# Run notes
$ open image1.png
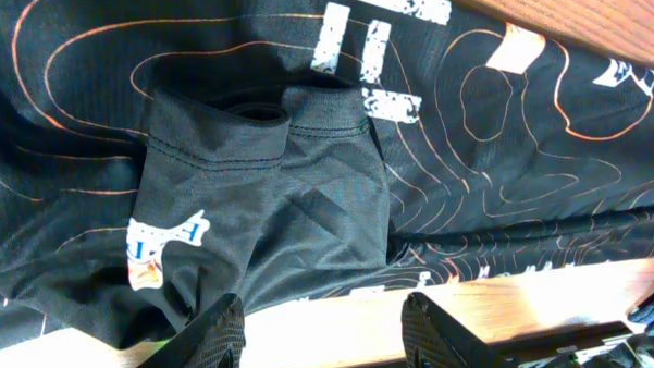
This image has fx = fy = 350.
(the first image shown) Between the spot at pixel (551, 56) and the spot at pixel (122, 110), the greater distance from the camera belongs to the spot at pixel (551, 56).
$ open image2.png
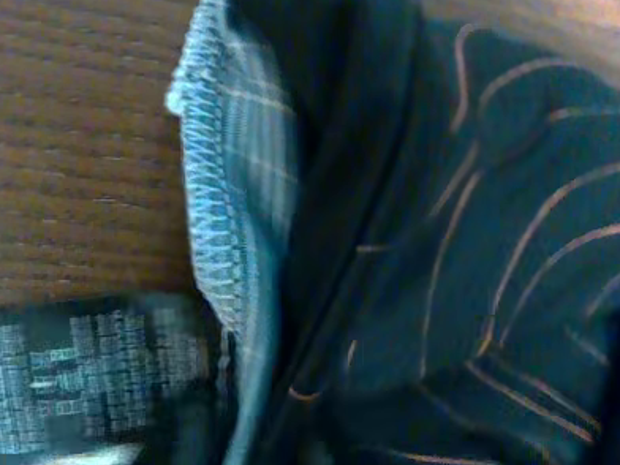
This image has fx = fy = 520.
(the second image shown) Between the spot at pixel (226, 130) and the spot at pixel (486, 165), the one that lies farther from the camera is the spot at pixel (486, 165).
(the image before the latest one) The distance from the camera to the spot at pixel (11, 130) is 3.9 in.
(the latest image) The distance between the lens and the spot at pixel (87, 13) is 3.1 in.
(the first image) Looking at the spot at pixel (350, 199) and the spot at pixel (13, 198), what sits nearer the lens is the spot at pixel (13, 198).
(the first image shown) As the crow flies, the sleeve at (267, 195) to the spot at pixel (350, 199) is 1.6 in.
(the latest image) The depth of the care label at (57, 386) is 3.4 in.
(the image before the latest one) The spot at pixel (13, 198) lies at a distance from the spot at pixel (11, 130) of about 0.8 in.
